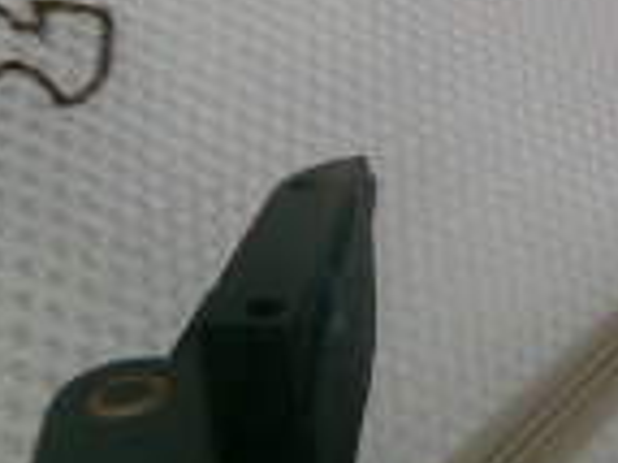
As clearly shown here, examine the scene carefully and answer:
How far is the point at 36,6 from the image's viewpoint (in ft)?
0.497

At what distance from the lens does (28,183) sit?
0.470ft

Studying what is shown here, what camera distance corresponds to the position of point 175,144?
6.02 inches

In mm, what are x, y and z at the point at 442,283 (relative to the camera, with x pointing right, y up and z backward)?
(24, -9, -167)

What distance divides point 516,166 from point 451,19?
3.2cm

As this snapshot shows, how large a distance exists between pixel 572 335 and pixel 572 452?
0.023 meters

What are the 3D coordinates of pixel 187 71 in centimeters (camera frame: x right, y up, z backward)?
(-1.9, 2.6, -15.8)

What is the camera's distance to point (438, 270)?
16.8 cm

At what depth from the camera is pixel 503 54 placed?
18.4cm

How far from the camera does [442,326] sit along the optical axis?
6.47 inches

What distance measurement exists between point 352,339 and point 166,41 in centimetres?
8.4

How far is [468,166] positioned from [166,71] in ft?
0.193

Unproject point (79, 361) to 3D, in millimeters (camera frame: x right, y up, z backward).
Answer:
(-31, -18, -138)

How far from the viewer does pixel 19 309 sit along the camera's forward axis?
0.452 feet

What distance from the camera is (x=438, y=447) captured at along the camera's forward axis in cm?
15.6

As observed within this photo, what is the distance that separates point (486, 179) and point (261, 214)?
9.3cm

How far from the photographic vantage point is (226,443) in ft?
0.252
